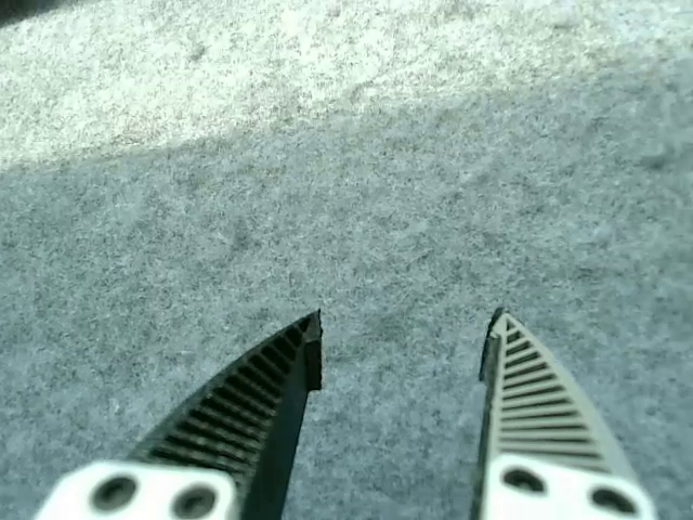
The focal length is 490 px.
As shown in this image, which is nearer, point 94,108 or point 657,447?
point 657,447

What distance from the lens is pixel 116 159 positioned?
20.2cm

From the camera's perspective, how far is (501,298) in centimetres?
15.2

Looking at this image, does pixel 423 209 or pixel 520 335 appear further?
pixel 423 209

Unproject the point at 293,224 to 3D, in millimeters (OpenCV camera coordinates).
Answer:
(-19, -13, 174)

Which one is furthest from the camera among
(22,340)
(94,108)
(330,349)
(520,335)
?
(94,108)

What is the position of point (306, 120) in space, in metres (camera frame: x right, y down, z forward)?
(-0.015, -0.053, 0.186)

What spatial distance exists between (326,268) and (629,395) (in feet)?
0.320

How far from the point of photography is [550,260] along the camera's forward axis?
0.151 meters

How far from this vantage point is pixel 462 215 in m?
0.161

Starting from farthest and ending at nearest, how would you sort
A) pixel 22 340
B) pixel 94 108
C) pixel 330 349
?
pixel 94 108
pixel 22 340
pixel 330 349

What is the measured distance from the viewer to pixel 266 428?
0.091m

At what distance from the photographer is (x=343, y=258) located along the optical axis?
16.7cm

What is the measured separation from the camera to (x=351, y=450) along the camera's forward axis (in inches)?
5.89

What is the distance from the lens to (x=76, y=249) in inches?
7.66

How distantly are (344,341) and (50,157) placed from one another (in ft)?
0.508

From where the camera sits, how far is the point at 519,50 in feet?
0.568

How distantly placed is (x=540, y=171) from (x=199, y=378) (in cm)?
13.2

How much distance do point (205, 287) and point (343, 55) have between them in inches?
4.05

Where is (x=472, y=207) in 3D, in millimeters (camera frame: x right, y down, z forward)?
(41, -17, 161)

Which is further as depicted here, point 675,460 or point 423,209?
point 423,209

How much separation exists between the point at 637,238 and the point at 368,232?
0.082m

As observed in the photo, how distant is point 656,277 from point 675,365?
0.025m
